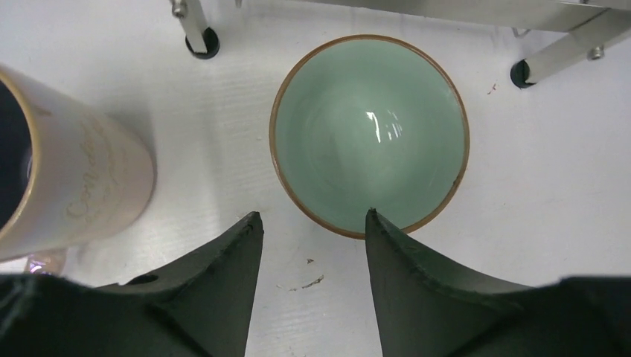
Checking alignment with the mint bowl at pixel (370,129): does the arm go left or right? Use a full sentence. From the hand's current position, the mint bowl is to the right.
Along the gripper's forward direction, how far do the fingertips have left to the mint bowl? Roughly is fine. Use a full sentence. Ignoring sideways offset, the mint bowl is ahead of the fingertips along the gripper's pointing direction by 89mm.
